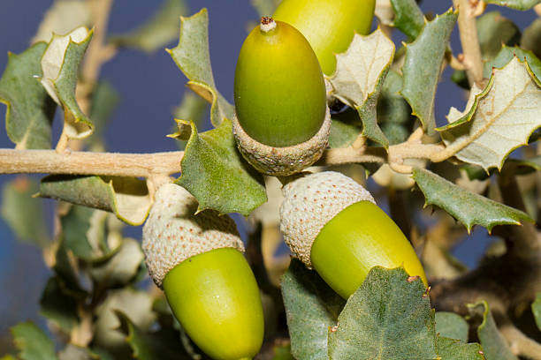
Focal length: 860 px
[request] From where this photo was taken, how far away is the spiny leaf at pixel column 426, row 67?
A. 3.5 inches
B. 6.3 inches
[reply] B
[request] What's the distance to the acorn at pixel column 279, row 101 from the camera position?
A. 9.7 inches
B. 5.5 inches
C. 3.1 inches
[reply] B
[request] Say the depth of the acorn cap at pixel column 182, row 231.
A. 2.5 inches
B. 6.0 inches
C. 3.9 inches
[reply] B
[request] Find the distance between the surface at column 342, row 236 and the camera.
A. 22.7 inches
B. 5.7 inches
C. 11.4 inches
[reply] B
